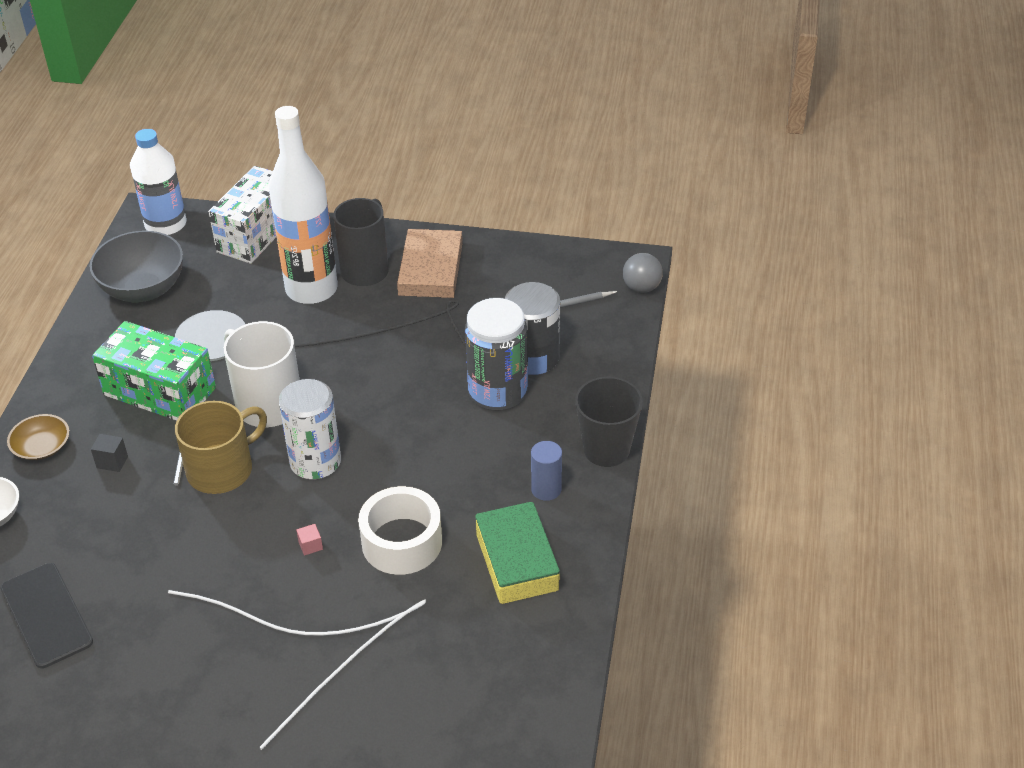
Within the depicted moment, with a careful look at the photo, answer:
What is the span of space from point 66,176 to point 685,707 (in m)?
1.968

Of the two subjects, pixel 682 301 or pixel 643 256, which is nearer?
pixel 643 256

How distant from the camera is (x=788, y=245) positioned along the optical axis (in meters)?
3.301

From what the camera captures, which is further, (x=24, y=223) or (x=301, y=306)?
(x=24, y=223)

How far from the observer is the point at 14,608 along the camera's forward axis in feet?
5.794

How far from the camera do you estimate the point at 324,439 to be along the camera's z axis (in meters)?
1.866

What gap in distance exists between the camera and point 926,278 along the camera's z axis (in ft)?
10.555

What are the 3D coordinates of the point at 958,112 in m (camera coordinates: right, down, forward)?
(1.082, -0.658, 3.646)

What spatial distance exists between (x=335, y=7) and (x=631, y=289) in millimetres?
2154

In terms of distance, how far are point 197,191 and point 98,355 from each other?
61.35 inches

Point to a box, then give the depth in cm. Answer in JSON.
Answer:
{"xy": [244, 217], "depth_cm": 216.5}

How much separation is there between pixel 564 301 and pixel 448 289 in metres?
0.166

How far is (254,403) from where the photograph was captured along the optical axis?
1949 millimetres

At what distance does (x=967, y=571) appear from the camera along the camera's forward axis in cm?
266.1

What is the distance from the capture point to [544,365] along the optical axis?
6.653ft

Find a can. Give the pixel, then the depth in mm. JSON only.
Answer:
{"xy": [310, 428], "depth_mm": 1843}

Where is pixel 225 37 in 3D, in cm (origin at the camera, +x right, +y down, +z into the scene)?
(-74.8, -90.5, 392.7)

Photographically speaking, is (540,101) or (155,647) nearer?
(155,647)

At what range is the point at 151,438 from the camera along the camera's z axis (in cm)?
196.8
